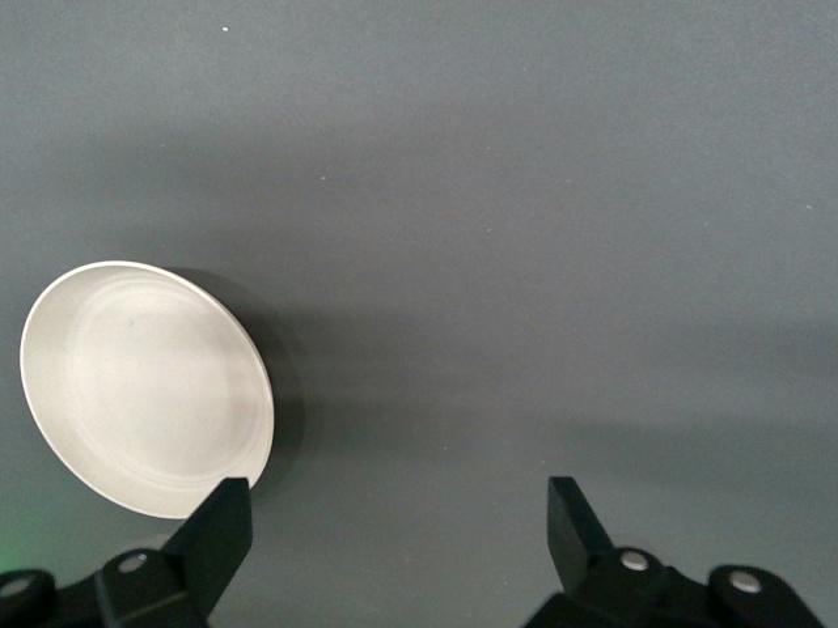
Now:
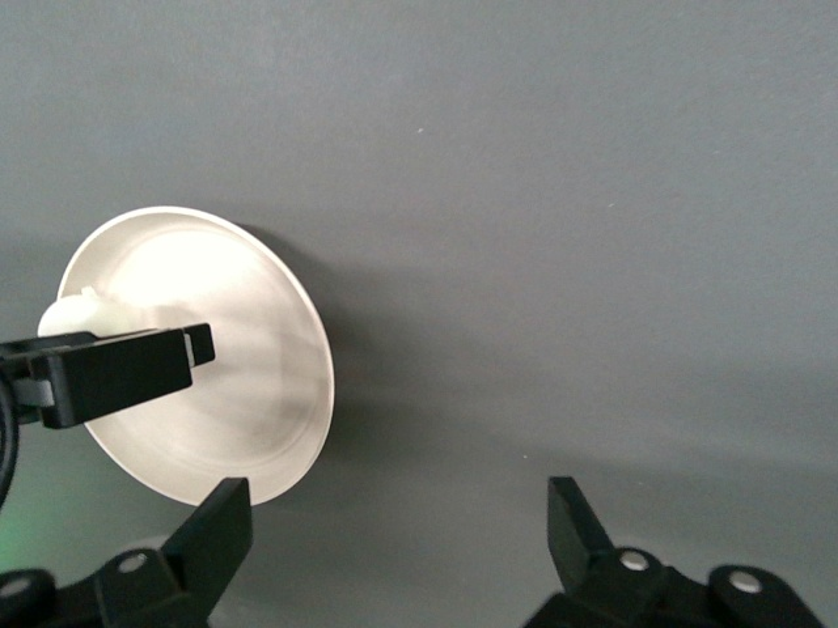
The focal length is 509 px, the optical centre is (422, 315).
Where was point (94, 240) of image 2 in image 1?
[45, 298]
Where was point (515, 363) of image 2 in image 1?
[427, 363]
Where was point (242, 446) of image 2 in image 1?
[205, 461]
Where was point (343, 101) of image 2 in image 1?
[250, 154]
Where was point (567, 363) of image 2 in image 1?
[470, 359]
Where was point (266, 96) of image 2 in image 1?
[183, 155]
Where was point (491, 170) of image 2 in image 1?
[384, 203]
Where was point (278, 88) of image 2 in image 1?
[192, 147]
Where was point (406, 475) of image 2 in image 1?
[350, 470]
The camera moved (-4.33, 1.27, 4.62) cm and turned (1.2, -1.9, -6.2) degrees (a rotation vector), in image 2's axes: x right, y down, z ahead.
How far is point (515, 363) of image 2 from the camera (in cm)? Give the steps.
Match in image 1: (427, 363)
Lens distortion: small
Corrected for the turn = (427, 363) rotated by (-1.2, 1.9, 6.2) degrees = (438, 375)
Shift in x = 438 - 515 = -77 px
Pixels from centre = 438 - 422 = 16 px
Depth = (focal length · move right - pixels from centre · move ahead) / shift = (509 · (-4.33) - 16 · 4.62) / (-77) = (-2203.97 - 73.92) / (-77) = -2277.89 / (-77) = 29.6 cm
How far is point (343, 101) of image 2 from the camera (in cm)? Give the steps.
Match in image 1: (250, 154)
Lens distortion: small
Corrected for the turn = (250, 154) rotated by (-1.2, 1.9, 6.2) degrees = (287, 151)
Shift in x = 287 - 343 = -56 px
Pixels from centre = 287 - 422 = -135 px
Depth = (focal length · move right - pixels from centre · move ahead) / shift = (509 · (-4.33) - (-135) · 4.62) / (-56) = (-2203.97 - (-623.7)) / (-56) = -1580.27 / (-56) = 28.2 cm
